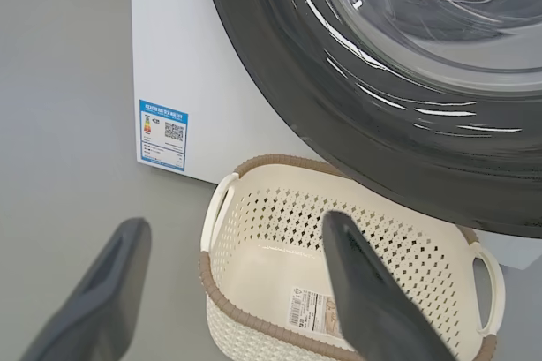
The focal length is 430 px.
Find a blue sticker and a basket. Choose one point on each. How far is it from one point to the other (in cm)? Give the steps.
Blue sticker: pixel (161, 121), depth: about 55.9 cm
Basket: pixel (263, 271), depth: about 54.6 cm
Offset in the image plane: about 23.0 cm
Depth offset = 55.9 - 54.6 = 1.3 cm
Distance = sqrt(offset in the image plane^2 + depth offset^2) = sqrt(23.0^2 + 1.3^2) = 23.0 cm
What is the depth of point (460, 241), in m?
0.47
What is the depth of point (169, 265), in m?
0.54
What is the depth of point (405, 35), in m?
0.42
